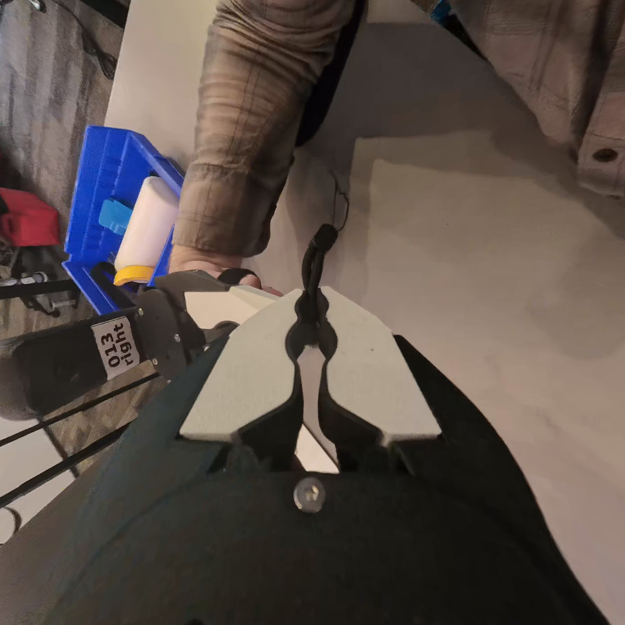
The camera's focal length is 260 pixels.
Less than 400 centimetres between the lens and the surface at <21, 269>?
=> yes
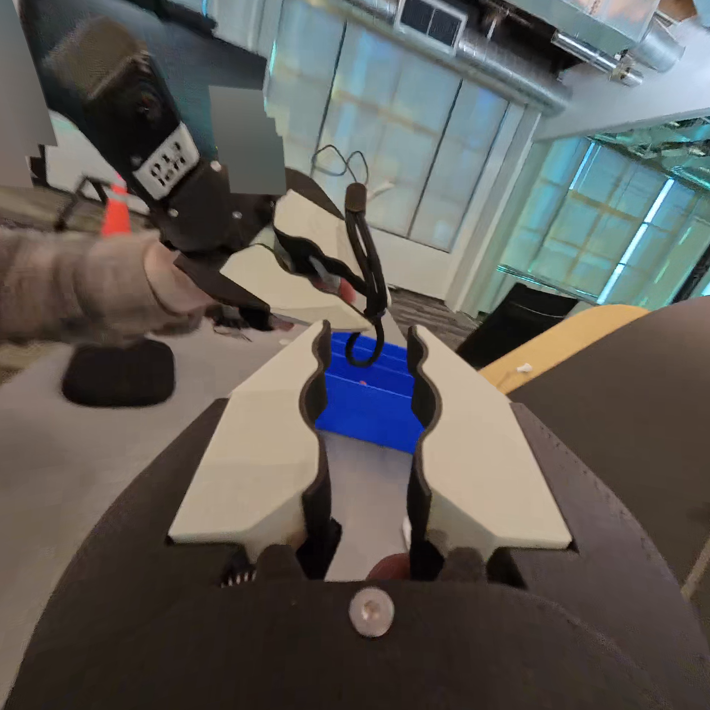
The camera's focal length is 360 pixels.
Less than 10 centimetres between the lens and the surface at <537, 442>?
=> yes
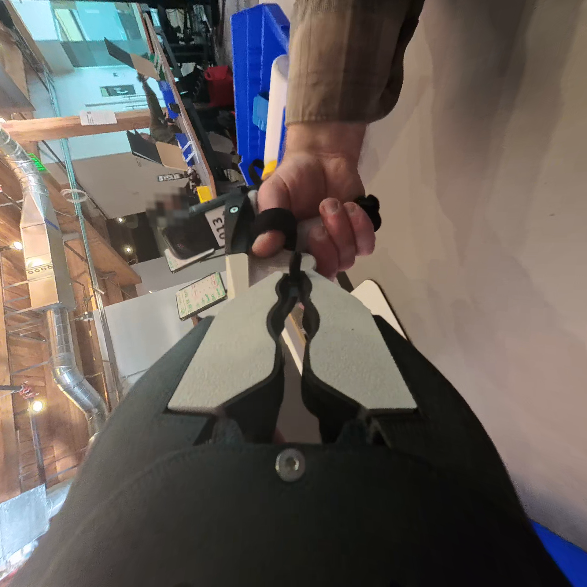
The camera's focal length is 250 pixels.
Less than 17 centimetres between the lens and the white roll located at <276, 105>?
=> no
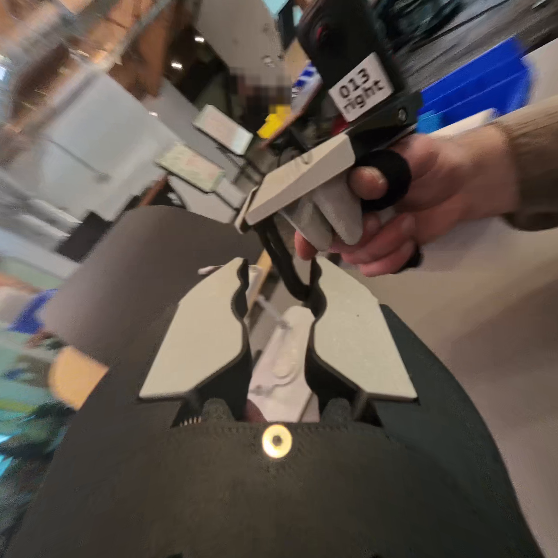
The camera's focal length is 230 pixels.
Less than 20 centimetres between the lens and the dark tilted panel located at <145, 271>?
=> no
